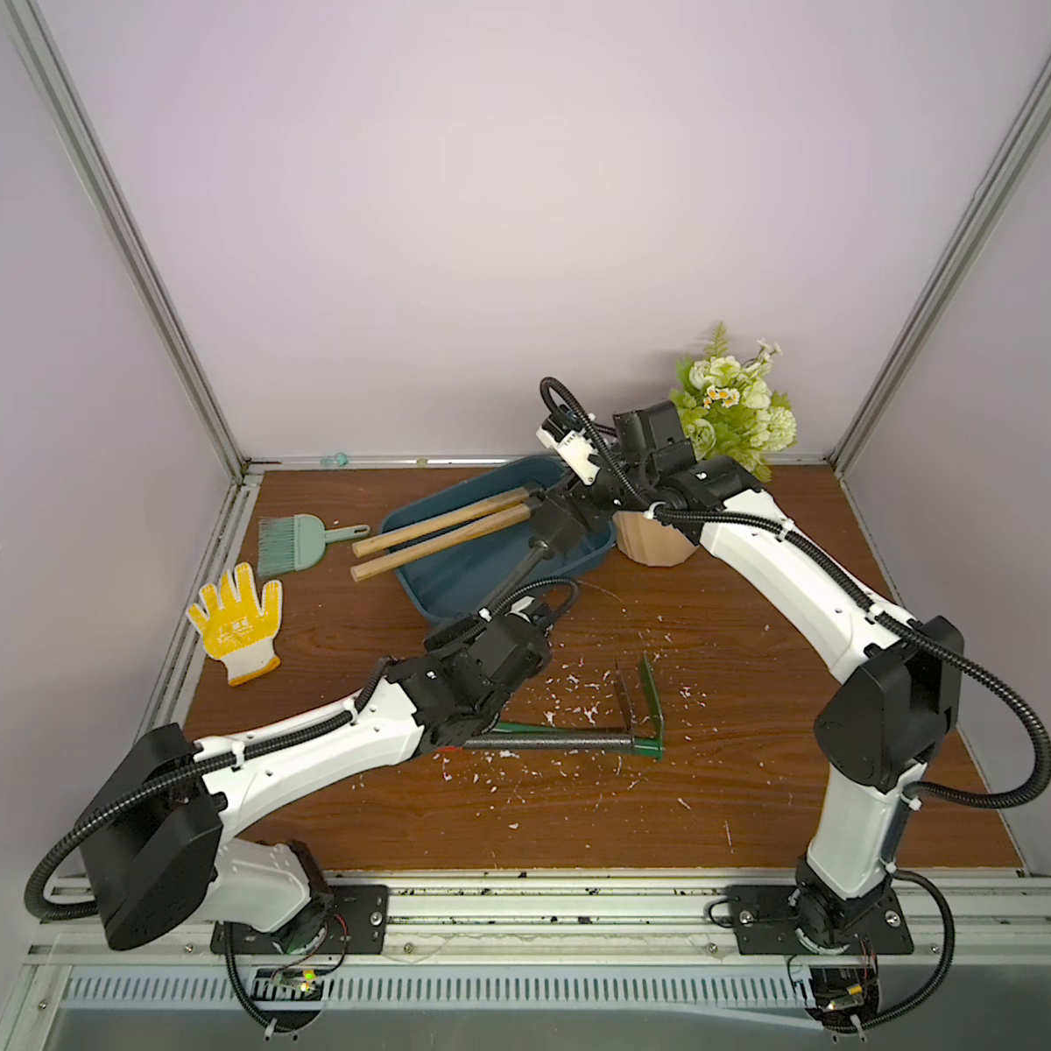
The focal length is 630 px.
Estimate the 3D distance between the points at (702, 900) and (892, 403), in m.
0.867
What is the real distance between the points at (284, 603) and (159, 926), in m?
0.626
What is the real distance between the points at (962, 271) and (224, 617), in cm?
123.6
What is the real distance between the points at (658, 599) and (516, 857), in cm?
45.5
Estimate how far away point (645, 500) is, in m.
0.623
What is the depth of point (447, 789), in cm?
85.3
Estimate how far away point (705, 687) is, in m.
0.941
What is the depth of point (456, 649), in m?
0.637
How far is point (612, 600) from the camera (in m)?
1.041
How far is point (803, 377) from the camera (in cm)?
109.1
